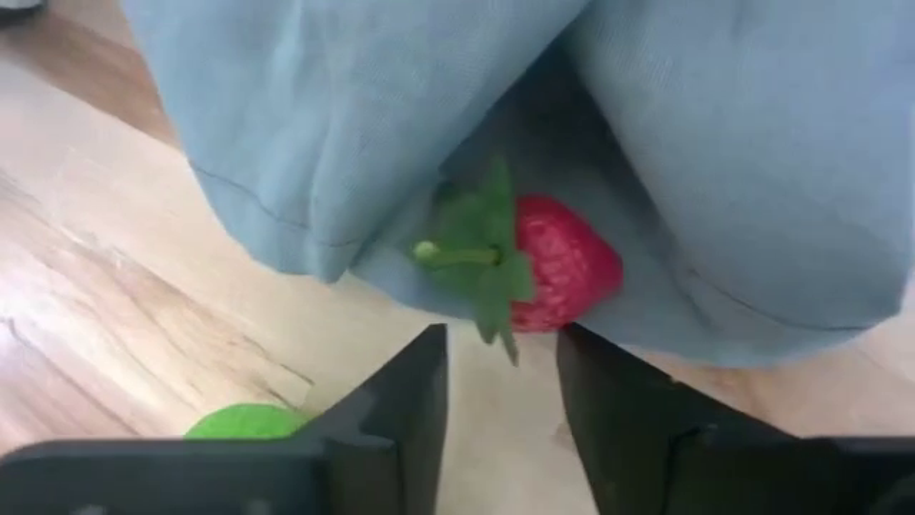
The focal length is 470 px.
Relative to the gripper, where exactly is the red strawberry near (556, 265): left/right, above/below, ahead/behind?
Right by 0.9 cm, up by 2.2 cm and back by 0.7 cm.
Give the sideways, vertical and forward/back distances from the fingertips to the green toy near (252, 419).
Left by 6.5 cm, down by 2.6 cm and forward by 0.3 cm.
